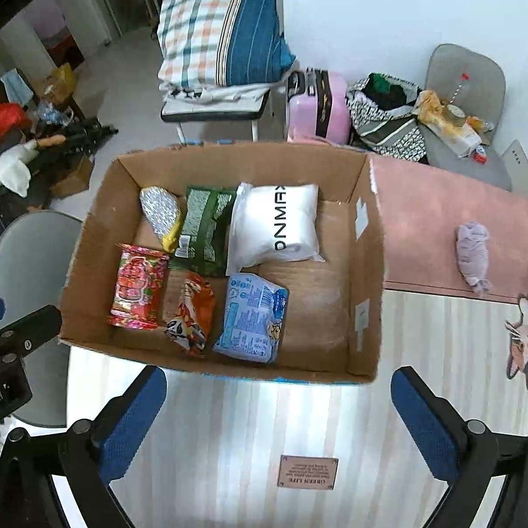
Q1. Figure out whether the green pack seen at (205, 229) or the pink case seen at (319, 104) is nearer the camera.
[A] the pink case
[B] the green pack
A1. [B] the green pack

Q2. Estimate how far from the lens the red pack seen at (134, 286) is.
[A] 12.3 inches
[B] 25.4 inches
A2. [A] 12.3 inches

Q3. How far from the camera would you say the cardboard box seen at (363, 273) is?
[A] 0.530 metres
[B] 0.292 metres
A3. [B] 0.292 metres

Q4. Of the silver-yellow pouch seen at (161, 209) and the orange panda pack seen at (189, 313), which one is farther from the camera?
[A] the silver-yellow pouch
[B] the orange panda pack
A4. [A] the silver-yellow pouch

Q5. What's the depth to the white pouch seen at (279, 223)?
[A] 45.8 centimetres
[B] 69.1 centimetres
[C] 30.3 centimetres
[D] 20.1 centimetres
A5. [C] 30.3 centimetres

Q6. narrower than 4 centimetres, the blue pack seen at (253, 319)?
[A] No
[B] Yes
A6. [A] No

